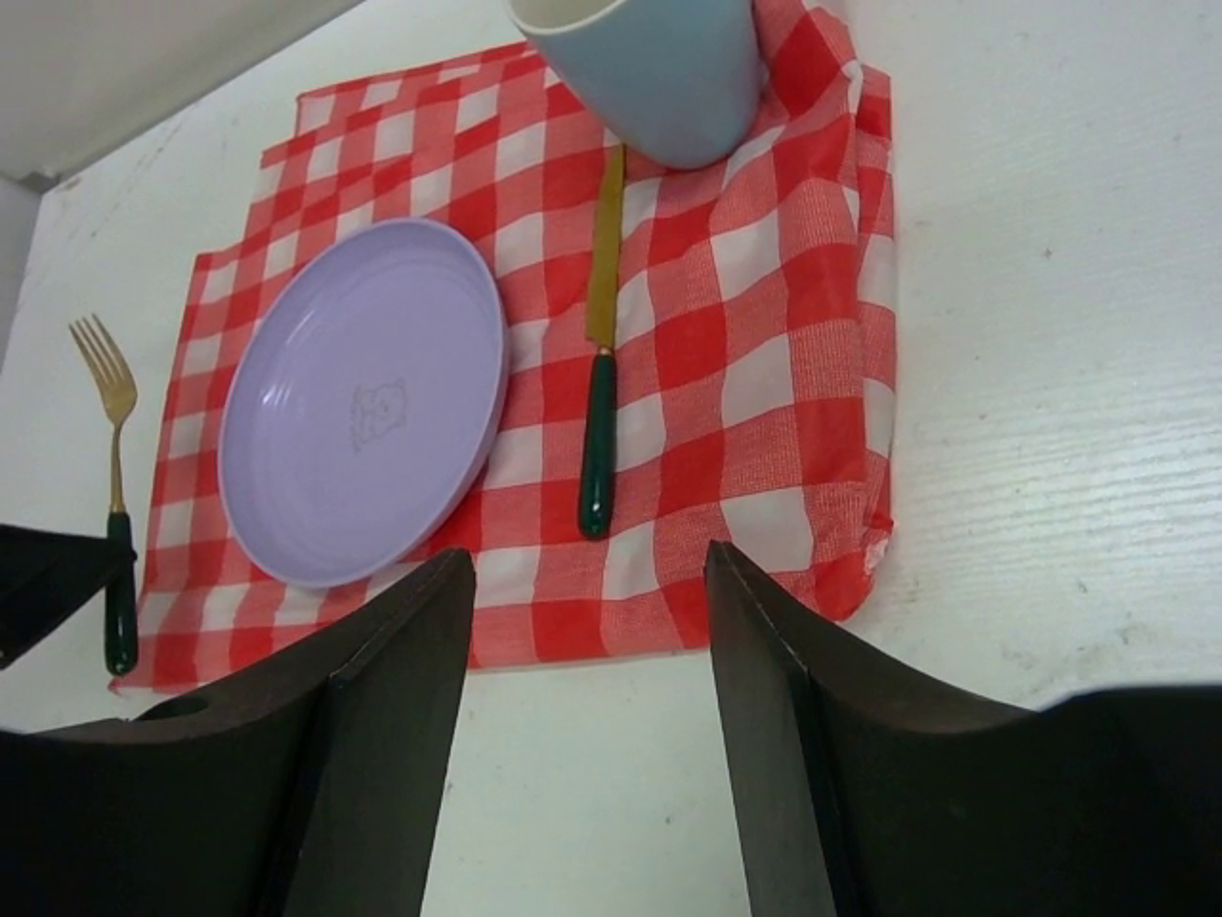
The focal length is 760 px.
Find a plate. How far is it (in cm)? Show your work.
Position in the image: (367, 396)
Edges: (279, 577), (453, 230)
Span in the image = √((453 - 279)² + (577 - 230)²) = 388 px
Actual span ≈ 19.6 cm
Distance from the camera = focal length × actual span / span in the image = 760 × 19.6 / 388 = 38.4 cm
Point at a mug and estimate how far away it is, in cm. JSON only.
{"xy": [663, 67], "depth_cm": 28.0}
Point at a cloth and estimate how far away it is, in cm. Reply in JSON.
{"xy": [757, 262], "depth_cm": 28.9}
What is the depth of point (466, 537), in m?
0.34
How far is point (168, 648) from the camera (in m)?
0.43
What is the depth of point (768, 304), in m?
0.28
